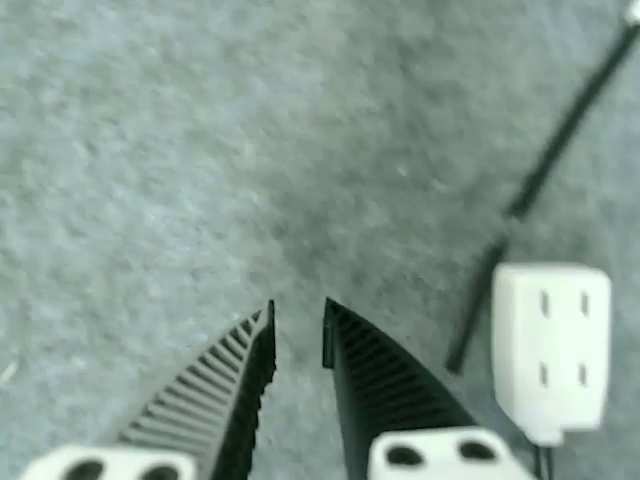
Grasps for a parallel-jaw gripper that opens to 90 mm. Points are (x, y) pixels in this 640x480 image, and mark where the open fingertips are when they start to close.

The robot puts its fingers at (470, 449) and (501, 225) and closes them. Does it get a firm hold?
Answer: No

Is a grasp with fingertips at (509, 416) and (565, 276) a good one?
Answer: No

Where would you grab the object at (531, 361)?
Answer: [[462, 345], [610, 348]]

